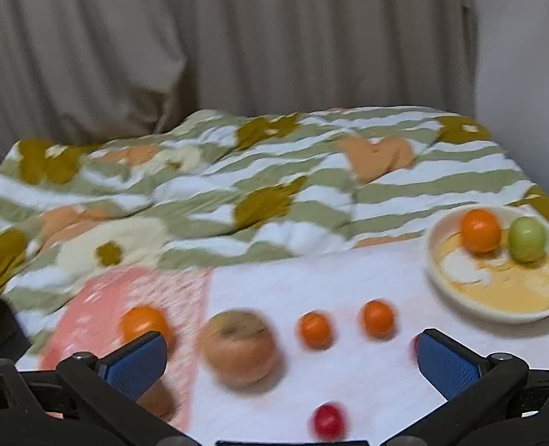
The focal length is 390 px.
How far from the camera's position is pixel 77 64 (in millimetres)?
1249

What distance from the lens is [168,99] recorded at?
1.356 metres

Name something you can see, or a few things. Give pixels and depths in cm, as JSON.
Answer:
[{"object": "pink-and-white cloth", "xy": [293, 284], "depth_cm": 45.2}, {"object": "green fruit", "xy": [527, 238], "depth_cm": 38.8}, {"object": "red tomato", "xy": [328, 422], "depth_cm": 28.2}, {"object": "large brownish fruit", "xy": [239, 347], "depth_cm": 31.8}]

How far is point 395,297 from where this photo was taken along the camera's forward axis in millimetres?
410

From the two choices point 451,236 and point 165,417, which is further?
point 451,236

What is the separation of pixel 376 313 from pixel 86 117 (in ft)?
4.597

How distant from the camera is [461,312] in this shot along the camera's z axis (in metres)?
0.376

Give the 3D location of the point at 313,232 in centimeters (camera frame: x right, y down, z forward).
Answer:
(7.7, 1.8, 76.5)

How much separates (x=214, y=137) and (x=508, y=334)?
1.082 m

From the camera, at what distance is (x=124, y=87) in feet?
4.390

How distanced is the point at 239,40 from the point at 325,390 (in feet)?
4.462

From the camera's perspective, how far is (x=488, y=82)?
47.95 inches

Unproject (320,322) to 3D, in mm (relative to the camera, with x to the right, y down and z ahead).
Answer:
(43, 95, 367)

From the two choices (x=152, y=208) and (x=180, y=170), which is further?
(x=180, y=170)

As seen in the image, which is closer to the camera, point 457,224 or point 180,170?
point 457,224

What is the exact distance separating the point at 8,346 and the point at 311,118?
1110mm

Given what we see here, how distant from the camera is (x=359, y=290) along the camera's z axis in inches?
16.84

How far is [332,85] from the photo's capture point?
4.814 feet
